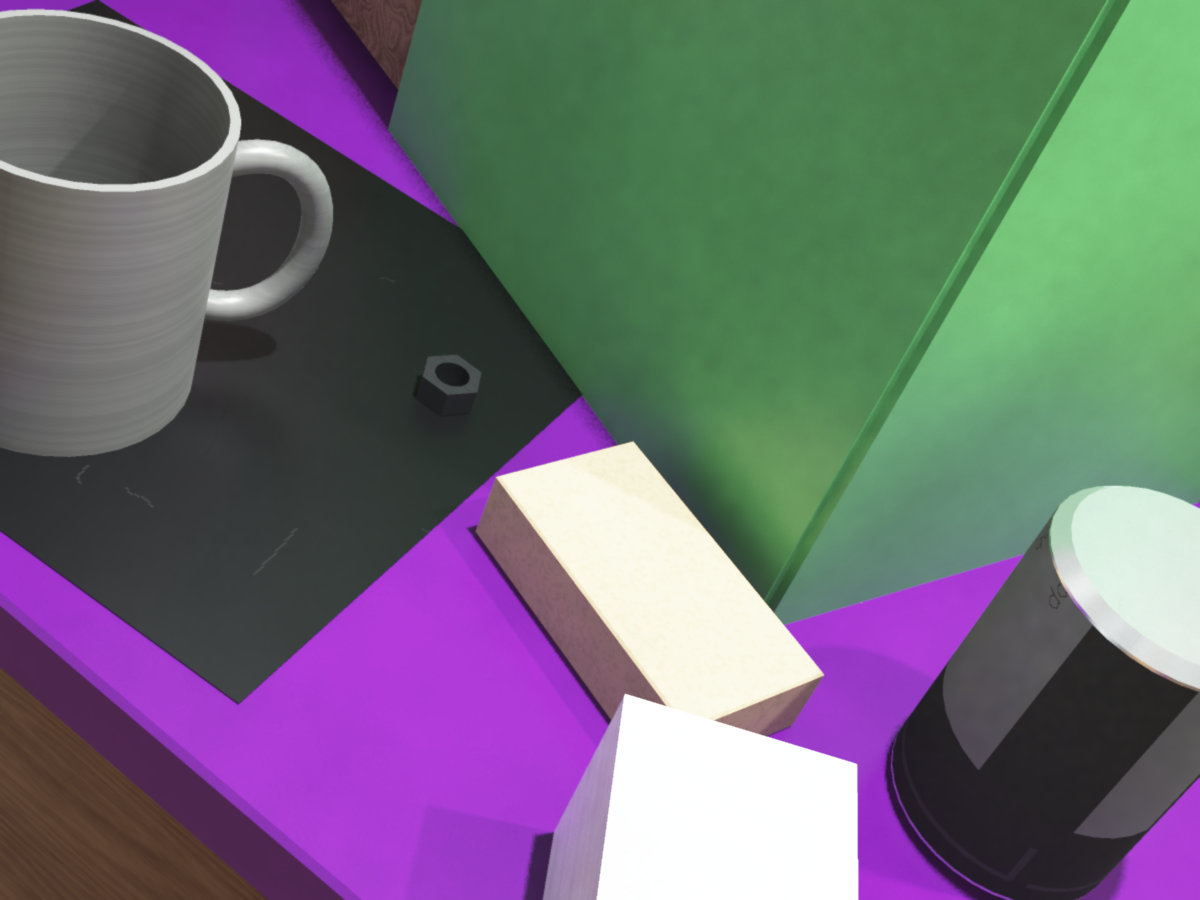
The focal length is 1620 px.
Is the mug located at x=119, y=249 more remote from the camera than the nut located at x=448, y=385? Return a boolean.
False
Tell me how far into the scene the box located at x=643, y=593 sits, measured from the camera. No need to be exact. Use a full sentence.
The estimated depth of the box located at x=643, y=593 from the camera is 48 centimetres.
Tell me the distance from the camera to pixel x=197, y=221. No need to be exact. Tell me briefly.
Along the camera's viewing axis, pixel x=197, y=221 is 45 centimetres out.
What's the front-to-back distance from pixel x=714, y=894 to pixel x=559, y=156, relative to the camera? No need to be exact. Use a full sentence.
The camera's distance to pixel x=559, y=156 is greater than its distance to pixel x=714, y=894 by 20 centimetres.
Estimate the camera's range to the can located at x=1065, y=703. No need to be exact. Use a full sentence.
As far as I can tell, the can located at x=1065, y=703 is 43 centimetres from the camera.
